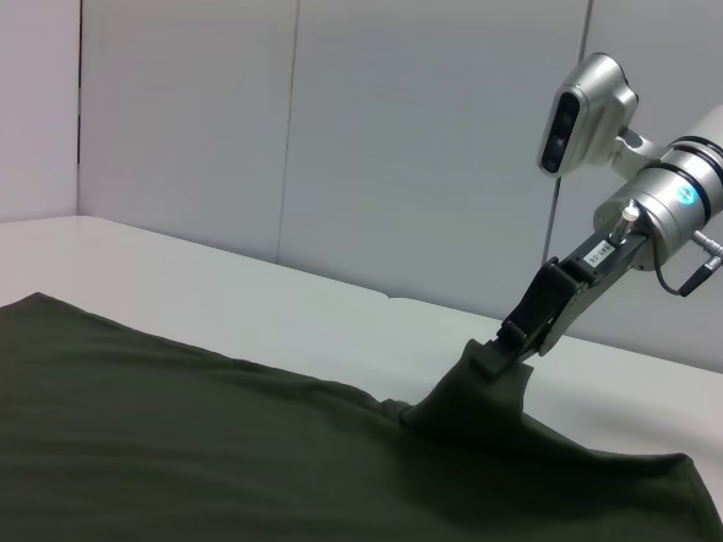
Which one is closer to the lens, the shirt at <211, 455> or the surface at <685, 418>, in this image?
shirt at <211, 455>
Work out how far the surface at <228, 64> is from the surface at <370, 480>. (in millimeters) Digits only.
725
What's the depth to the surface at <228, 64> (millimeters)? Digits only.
1058
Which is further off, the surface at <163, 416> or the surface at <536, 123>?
surface at <536, 123>
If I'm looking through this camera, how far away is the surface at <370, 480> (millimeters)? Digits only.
513
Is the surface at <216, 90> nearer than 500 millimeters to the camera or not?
No.
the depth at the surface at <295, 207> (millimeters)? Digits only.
1054
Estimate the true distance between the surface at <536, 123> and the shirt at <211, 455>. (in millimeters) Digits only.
558
